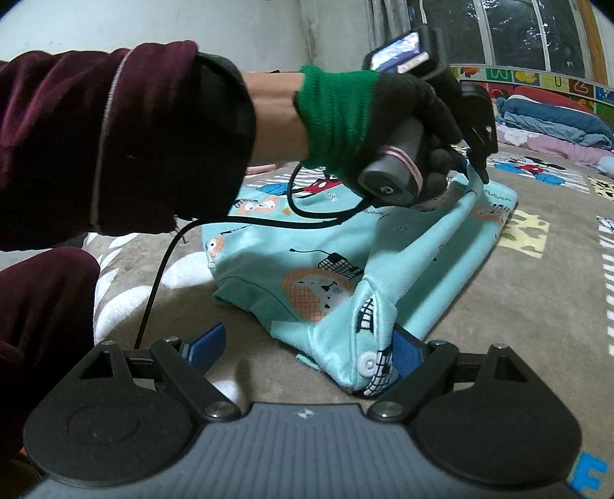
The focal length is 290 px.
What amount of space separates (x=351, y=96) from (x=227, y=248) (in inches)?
7.56

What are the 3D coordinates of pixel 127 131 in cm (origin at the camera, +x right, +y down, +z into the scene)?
(-7.9, -5.7, 10.1)

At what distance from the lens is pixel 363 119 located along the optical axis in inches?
5.80

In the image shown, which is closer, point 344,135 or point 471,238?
point 344,135

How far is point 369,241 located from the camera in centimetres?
27.0

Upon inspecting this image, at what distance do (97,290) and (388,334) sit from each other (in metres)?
0.361

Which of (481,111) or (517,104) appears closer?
(481,111)

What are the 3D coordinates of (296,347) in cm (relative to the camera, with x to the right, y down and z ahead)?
(-0.5, 5.4, 17.1)

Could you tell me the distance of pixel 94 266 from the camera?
1.164 ft

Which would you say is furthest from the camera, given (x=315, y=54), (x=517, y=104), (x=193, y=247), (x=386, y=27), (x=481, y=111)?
(x=315, y=54)

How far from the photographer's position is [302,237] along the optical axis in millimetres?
290

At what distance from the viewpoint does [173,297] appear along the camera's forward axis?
0.820 ft

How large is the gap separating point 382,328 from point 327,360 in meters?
0.036

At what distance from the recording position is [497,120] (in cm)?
94.6

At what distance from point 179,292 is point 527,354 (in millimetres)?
291

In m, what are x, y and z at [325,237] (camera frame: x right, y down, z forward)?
(0.022, -0.022, 0.285)

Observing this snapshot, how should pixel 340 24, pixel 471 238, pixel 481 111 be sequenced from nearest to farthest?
pixel 481 111 → pixel 471 238 → pixel 340 24

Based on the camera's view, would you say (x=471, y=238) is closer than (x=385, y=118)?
No

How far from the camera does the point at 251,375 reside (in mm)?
163

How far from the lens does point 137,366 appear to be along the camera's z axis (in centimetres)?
8.0

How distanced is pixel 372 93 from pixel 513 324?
0.179 meters

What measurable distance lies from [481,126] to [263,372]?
0.271 metres

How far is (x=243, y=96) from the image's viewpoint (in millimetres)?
123
